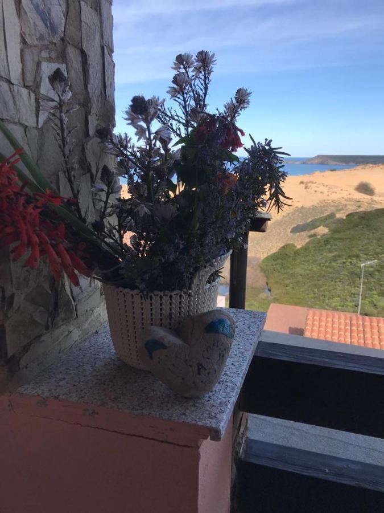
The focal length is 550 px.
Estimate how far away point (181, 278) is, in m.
0.744
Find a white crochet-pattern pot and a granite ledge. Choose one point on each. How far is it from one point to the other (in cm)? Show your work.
White crochet-pattern pot: at (156, 310), depth ≈ 74.4 cm
Granite ledge: at (143, 388), depth ≈ 76.5 cm
Offset across the image ≈ 11.1 cm
Depth offset = 76.5 − 74.4 = 2.1 cm
Straight-line distance = √(offset across the image² + depth offset²) = √(11.1² + 2.1²) = 11.3 cm
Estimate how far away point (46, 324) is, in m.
0.818
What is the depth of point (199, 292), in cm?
77.0
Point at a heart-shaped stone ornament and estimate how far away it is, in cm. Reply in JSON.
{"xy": [190, 351], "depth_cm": 68.8}
